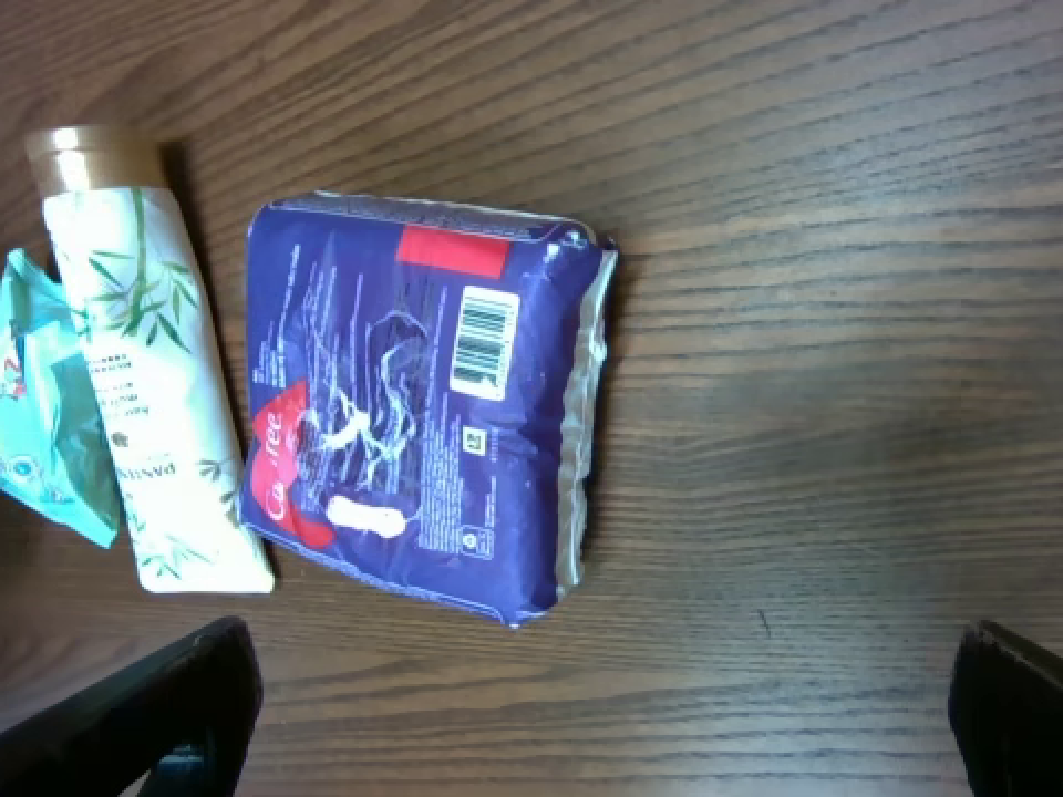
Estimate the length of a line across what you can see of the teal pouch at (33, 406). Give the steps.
Actual size ≈ 12.0 cm
Opposite edges: (2, 281), (63, 523)
Apparent size = √((63 − 2)² + (523 − 281)²) = 250 px
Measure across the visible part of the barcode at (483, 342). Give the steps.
Actual size ≈ 3.3 cm
Opposite edges: (475, 395), (492, 290)
Apparent size = √((492 − 475)² + (395 − 290)²) = 106 px
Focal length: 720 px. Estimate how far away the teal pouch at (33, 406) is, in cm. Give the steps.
Distance = focal length × actual size / apparent size = 720 × 12.0 / 250 = 34.6 cm
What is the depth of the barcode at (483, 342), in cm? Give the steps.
Distance = focal length × actual size / apparent size = 720 × 3.3 / 106 = 22.4 cm
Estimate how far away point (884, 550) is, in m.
0.242
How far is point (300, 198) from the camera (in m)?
0.252
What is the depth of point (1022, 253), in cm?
21.6
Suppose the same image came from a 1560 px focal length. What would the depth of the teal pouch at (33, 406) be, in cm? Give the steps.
Distance = focal length × actual size / apparent size = 1560 × 12.0 / 250 = 74.9 cm
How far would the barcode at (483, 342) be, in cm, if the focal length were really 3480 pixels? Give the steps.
Distance = focal length × actual size / apparent size = 3480 × 3.3 / 106 = 108.3 cm
